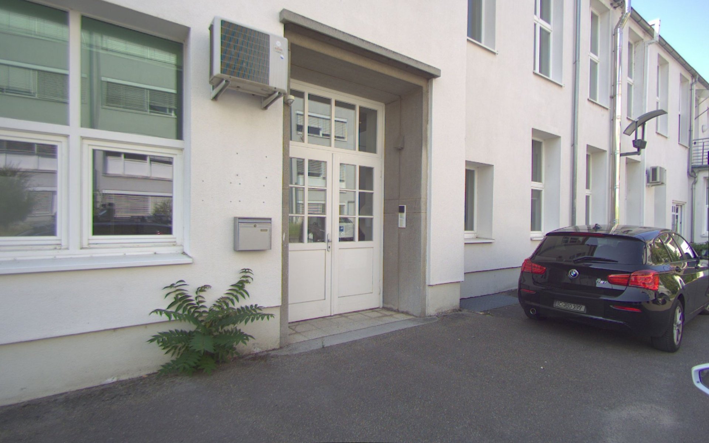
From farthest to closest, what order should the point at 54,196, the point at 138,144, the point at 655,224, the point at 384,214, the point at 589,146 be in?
the point at 655,224 → the point at 589,146 → the point at 384,214 → the point at 138,144 → the point at 54,196

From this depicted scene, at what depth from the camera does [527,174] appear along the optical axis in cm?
886

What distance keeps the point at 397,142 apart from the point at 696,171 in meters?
17.0

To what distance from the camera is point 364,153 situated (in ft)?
18.9

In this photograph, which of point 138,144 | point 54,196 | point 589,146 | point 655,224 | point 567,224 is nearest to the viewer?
point 54,196

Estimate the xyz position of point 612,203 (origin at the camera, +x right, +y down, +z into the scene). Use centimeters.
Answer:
(738, -57, 1050)

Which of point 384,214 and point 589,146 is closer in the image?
point 384,214

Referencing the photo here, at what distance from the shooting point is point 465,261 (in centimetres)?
688

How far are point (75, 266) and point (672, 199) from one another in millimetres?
19451

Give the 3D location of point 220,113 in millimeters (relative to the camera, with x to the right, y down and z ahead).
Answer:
(-1343, -1043, 3573)

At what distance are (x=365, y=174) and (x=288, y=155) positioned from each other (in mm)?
1572

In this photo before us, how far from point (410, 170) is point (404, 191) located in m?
0.32

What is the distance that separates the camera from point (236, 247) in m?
3.57

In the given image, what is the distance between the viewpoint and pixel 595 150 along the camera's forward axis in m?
10.7

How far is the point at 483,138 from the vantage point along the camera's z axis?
23.4ft

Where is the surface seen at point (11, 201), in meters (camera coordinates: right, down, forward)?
(-2.86, -0.18, 3.00)

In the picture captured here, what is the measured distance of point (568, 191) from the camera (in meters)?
9.30

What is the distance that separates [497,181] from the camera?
7416 millimetres

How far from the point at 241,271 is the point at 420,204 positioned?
2816mm

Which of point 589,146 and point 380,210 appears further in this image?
point 589,146

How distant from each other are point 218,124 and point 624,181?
13859mm

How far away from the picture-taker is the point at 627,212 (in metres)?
12.4

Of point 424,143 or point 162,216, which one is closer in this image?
point 162,216
